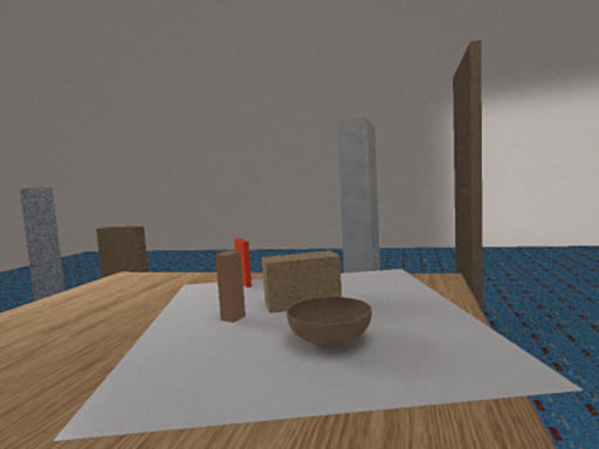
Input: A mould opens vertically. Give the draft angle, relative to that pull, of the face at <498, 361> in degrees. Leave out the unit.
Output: 90
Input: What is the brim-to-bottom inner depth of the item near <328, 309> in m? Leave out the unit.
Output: 0.028
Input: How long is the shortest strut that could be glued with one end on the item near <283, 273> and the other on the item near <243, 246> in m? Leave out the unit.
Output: 0.090
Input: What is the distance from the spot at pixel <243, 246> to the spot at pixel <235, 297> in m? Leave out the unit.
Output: 0.145
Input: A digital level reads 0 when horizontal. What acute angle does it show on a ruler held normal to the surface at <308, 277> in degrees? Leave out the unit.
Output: 0
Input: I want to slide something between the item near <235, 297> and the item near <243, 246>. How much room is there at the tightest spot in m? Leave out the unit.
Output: 0.118
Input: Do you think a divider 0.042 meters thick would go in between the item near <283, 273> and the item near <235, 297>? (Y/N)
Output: N
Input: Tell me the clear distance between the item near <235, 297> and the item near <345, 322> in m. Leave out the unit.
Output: 0.082
